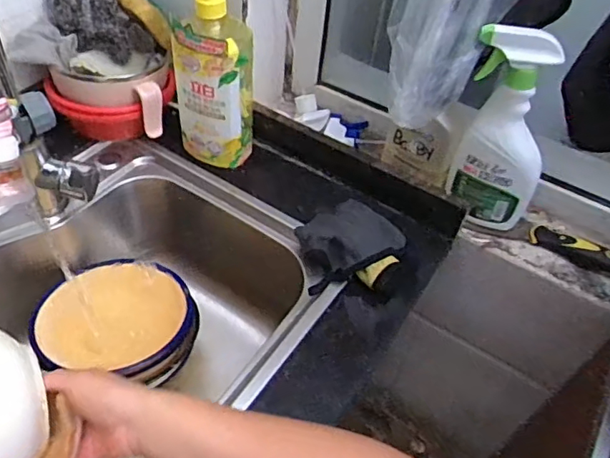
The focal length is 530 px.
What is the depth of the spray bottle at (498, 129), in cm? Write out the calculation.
Edge pixels: (526, 28), (482, 226)
Real span ~ 23.5 cm
Apparent span = sqrt((526 - 482)**2 + (226 - 28)**2) = 203 px
Depth = focal length * real span / apparent span = 530 * 23.5 / 203 = 61.4 cm
